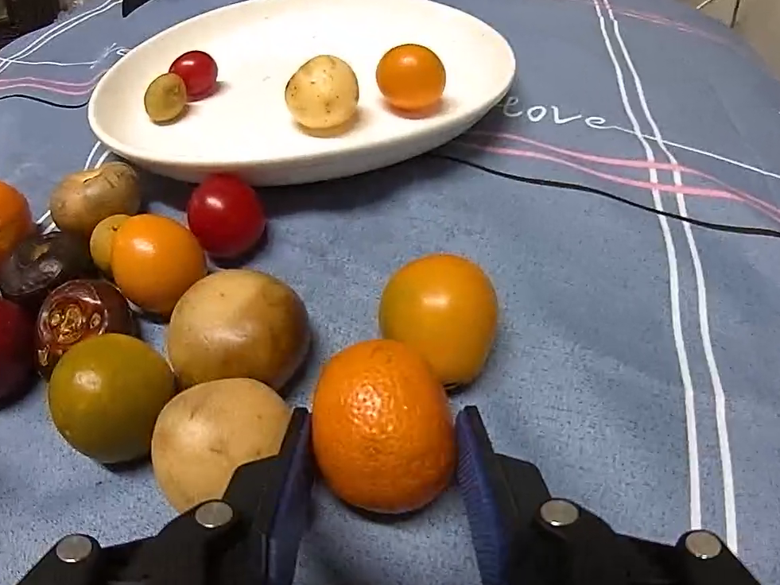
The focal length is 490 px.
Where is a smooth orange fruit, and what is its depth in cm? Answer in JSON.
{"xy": [440, 315], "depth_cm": 13.8}
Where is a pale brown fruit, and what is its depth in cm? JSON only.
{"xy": [219, 440], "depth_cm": 10.7}
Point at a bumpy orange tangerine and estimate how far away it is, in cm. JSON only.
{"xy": [382, 425], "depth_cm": 10.8}
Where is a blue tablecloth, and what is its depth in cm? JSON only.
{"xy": [595, 335], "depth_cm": 16.5}
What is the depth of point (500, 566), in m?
0.071
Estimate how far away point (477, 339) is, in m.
0.139
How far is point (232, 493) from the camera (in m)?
0.087
